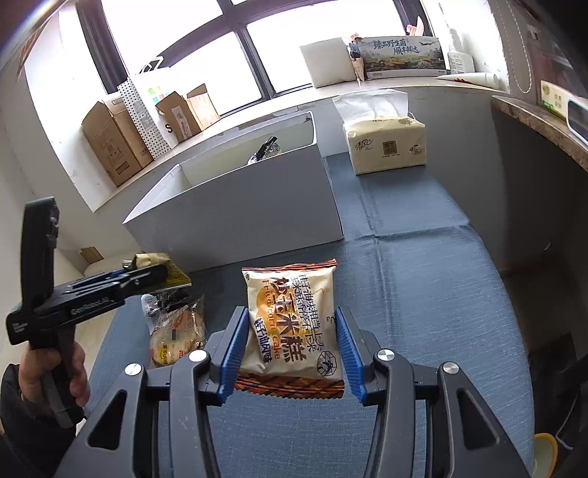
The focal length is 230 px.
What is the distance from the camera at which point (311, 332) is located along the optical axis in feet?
0.36

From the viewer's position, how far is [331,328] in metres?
0.11

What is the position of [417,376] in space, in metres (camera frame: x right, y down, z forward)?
(0.047, 0.045, 0.065)

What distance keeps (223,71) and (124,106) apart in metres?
0.47

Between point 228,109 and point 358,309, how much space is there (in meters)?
1.09

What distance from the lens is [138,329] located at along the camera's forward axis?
27.5 centimetres

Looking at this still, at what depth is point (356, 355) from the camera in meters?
0.08

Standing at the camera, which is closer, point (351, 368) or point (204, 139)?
point (351, 368)

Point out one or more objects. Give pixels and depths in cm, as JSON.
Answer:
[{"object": "corn-cake bag", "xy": [290, 320], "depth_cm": 11.2}]

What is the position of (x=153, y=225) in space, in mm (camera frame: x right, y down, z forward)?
(-181, -39, 259)

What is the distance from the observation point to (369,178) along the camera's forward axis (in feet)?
1.12

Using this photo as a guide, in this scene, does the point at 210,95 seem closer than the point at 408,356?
No

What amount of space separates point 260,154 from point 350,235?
0.527 ft

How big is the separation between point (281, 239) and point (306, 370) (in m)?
0.18

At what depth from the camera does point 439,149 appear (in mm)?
397

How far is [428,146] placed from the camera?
0.40 meters

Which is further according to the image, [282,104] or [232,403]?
[282,104]

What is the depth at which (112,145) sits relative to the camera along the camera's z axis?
641 millimetres
